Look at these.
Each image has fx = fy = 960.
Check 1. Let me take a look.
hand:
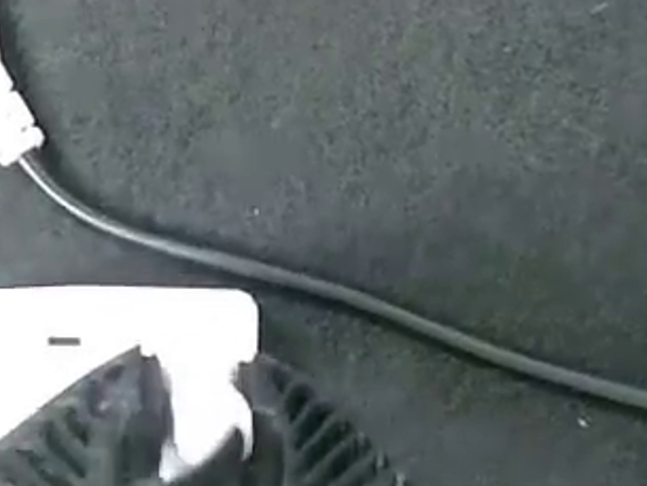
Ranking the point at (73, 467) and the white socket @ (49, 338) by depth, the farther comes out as the white socket @ (49, 338).
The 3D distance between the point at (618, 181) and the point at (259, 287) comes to 6.5cm.
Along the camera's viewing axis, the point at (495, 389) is 17.3cm out.
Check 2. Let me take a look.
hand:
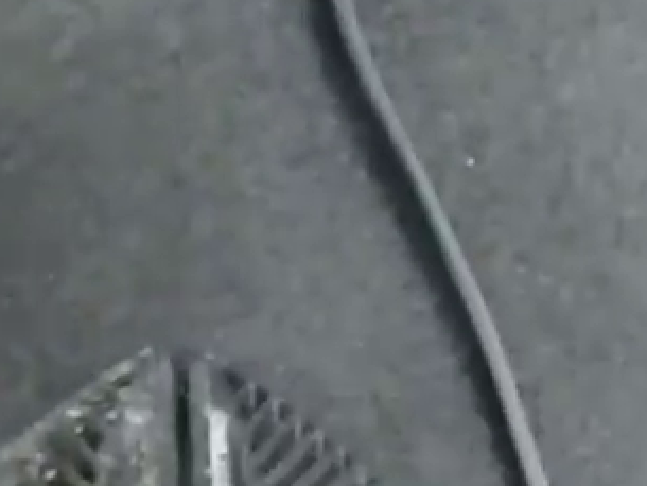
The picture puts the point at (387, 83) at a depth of 12.8cm.
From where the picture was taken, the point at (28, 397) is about 11.7cm away.
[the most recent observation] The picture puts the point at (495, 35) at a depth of 13.2cm.
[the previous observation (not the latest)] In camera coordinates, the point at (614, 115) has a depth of 17.2cm.
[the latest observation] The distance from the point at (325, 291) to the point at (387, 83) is 2.9cm.
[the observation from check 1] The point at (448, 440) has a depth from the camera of 17.3cm.
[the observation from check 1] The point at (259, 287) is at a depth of 17.4cm.
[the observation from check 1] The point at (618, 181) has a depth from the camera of 17.2cm.
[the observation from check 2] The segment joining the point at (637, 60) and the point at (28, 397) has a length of 9.5cm.
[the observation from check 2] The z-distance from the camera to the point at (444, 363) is 13.6cm.
